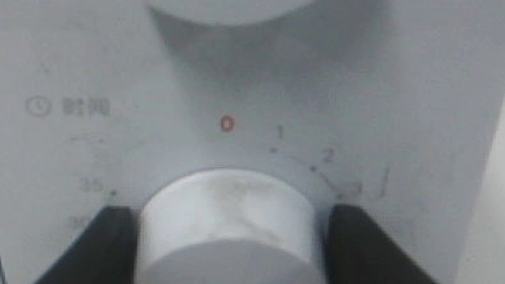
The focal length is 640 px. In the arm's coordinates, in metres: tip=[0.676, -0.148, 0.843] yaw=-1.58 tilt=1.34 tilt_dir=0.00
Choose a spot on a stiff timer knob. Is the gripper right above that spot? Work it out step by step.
Stiff timer knob: pixel (221, 271)
Going straight down, the gripper lands at: (225, 252)
Offset right in the picture ≈ -0.001 m
Offset up in the picture ≈ -0.012 m
Picture right, in the arm's axes = (cos(yaw), sin(yaw)) = (cos(-1.58), sin(-1.58)) = (-0.009, -1.000)
Picture up, in the arm's axes = (-sin(yaw), cos(yaw)) = (1.000, -0.009)
Move = offset right × picture right + offset up × picture up = -0.001 × (-0.009, -1.000) + (-0.012) × (1.000, -0.009) = (-0.012, 0.001) m
New position = tip + move = (0.676, -0.148) + (-0.012, 0.001) = (0.664, -0.147) m
Length of the move = √((-0.012)² + 0.001²) = 0.012 m
Lined up (within 0.02 m)? 0.012 < 0.02, so yes
